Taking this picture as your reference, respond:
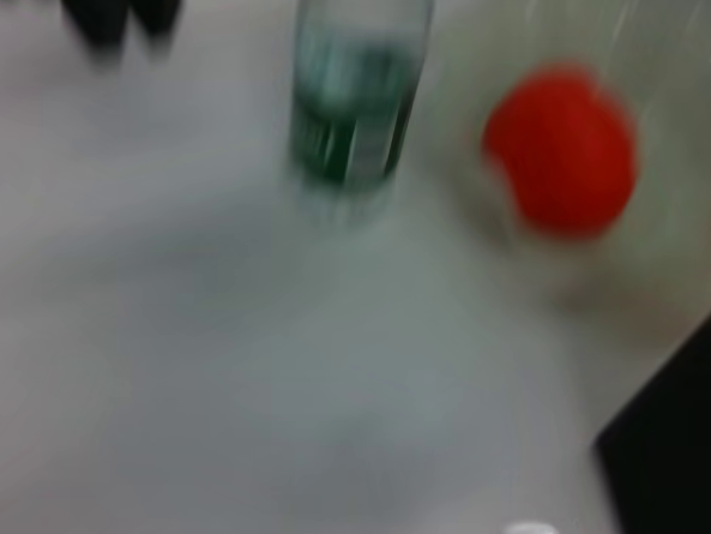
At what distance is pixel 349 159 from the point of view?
342mm

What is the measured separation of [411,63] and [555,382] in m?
0.17

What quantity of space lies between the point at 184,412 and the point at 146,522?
1.97 inches

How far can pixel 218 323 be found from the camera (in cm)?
36.0

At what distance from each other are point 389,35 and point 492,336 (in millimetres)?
161

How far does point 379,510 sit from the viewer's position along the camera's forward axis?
0.32 m

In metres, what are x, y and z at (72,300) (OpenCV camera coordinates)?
(-0.138, 0.016, 0.356)

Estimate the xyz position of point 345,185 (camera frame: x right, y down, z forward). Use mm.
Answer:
(-5, -40, 355)

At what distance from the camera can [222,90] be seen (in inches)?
17.89

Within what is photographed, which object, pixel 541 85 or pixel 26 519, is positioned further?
pixel 541 85

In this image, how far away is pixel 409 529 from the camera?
0.31m

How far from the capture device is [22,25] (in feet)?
1.52

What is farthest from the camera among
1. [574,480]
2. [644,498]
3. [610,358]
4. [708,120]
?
[708,120]

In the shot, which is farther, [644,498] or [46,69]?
[46,69]

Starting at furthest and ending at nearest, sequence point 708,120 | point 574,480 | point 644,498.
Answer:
point 708,120 > point 574,480 > point 644,498

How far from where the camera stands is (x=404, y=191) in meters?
0.43

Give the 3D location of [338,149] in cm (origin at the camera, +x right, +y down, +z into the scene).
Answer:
(-0.8, -5.5, 33.9)

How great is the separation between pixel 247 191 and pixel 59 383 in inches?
5.68

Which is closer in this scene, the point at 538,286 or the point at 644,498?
the point at 644,498

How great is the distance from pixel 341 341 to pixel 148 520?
120mm

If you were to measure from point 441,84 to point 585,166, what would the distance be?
9.3cm

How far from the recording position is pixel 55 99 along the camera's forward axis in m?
0.43

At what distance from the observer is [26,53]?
45.0 cm
